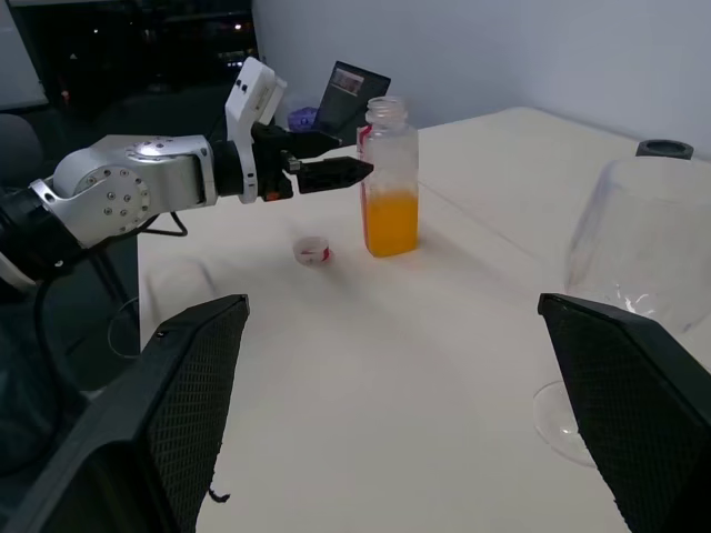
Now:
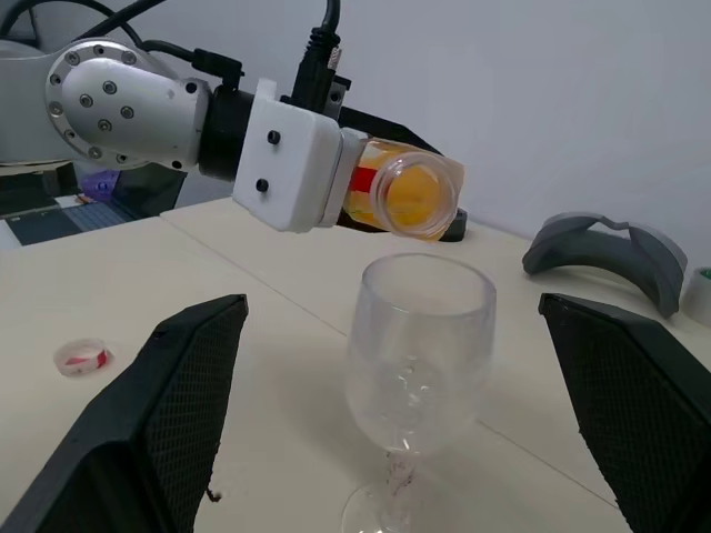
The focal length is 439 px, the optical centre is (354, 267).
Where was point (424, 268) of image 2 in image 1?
[668, 167]
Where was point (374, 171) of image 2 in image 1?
moved
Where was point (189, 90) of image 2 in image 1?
moved
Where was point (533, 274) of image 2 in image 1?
out of view
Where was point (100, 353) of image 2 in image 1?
[325, 249]
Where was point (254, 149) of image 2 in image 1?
moved
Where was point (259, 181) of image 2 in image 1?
moved
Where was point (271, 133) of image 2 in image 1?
moved
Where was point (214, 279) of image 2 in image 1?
hidden
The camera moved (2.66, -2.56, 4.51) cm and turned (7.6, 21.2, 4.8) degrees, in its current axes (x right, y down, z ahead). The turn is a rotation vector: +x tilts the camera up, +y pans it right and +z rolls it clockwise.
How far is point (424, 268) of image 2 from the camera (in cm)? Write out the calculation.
In image 1: (668, 167)
Lens distortion: small
Without the rotation = (668, 167) rotated by (-7.6, -21.2, -4.8) degrees = (458, 223)
Parallax in y = 223 − 268 = -45 px
Pixels from centre = 223 − 267 = -44 px
Depth = (focal length × move down − pixels from centre × move ahead) ÷ parallax = (439 × (-2.56) − (-44) × 4.51) ÷ (-45) = (-1123.84 − (-198.44)) ÷ (-45) = -925.4 ÷ (-45) = 20.6 cm
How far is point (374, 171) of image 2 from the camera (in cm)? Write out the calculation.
In image 1: it moved, so can't triangulate
Depth by eye ≈ 18.6 cm
